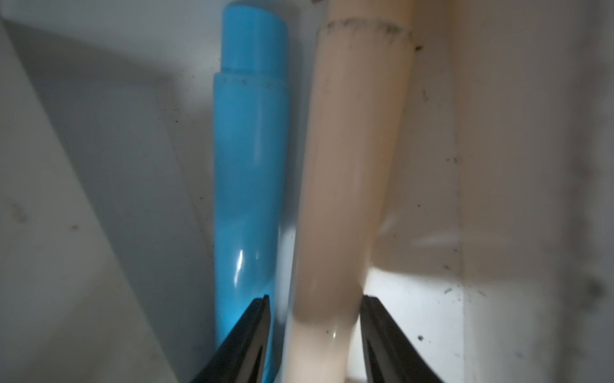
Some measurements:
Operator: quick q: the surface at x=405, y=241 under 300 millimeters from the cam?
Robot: yep
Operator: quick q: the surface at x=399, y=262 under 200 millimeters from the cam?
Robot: yep
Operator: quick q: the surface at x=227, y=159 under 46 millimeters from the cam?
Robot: nope
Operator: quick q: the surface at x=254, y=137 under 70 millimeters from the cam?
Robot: nope
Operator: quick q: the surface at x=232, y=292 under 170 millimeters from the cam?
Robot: yep
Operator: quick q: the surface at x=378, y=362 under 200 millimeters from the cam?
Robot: yep
